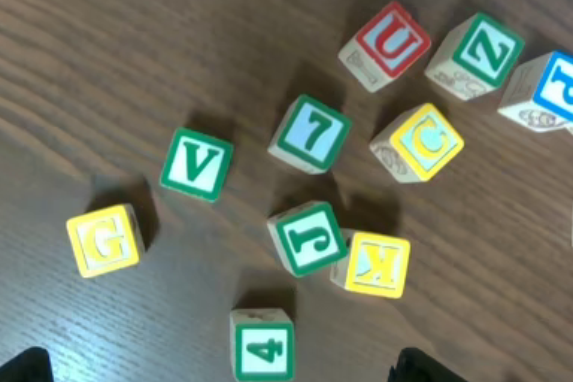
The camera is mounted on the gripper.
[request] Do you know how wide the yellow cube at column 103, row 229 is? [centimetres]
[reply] Approximately 3.2cm.
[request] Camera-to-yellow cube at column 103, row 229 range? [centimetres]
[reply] Approximately 24.0cm.
